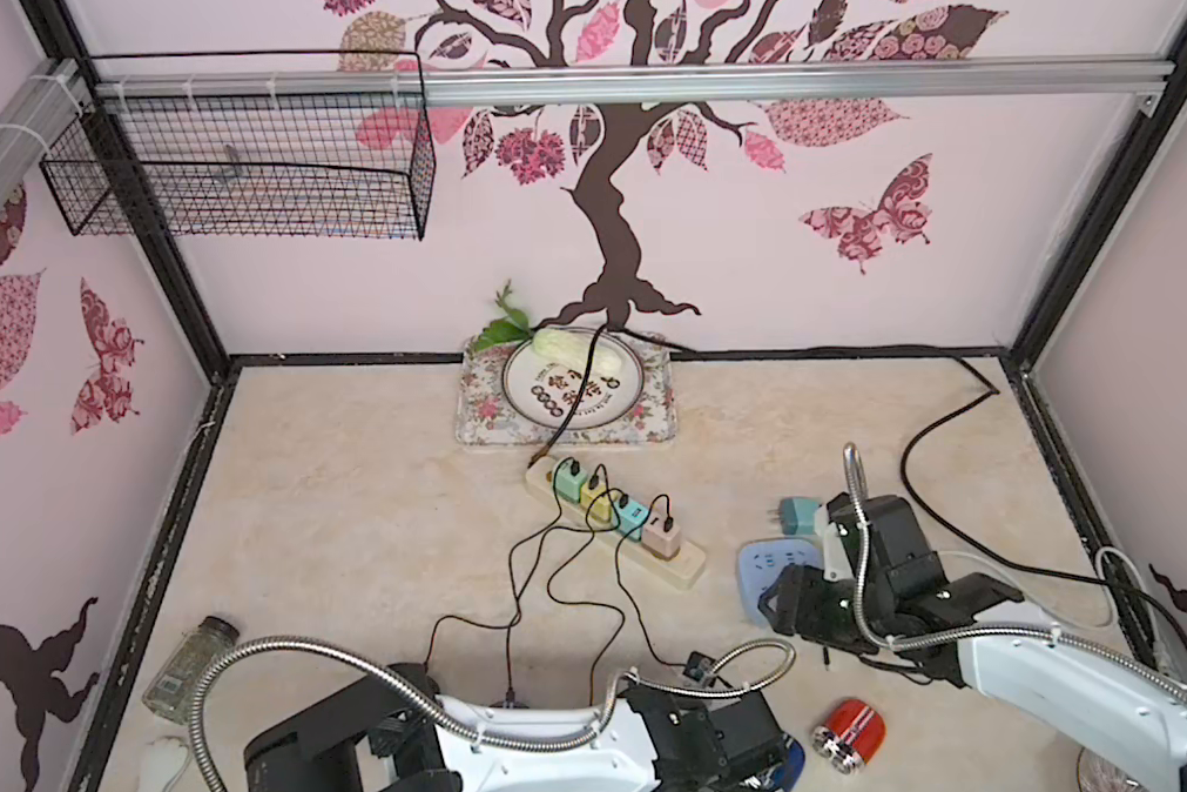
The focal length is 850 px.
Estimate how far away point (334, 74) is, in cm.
93.8
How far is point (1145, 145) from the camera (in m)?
0.989
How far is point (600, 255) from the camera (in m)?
1.160
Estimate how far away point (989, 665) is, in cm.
59.6
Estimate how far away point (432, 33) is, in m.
0.916
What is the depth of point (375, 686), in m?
0.478
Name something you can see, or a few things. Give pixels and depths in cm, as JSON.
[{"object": "pale green vegetable", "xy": [560, 346], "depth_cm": 118.3}, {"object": "thin black strip cable", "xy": [609, 330], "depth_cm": 123.7}, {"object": "white plate with red print", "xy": [614, 387], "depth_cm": 118.3}, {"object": "green leaf sprig", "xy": [513, 327], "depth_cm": 120.7}, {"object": "floral rectangular tray", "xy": [484, 414], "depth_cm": 115.9}, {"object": "black wire basket", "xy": [362, 168], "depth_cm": 80.9}]
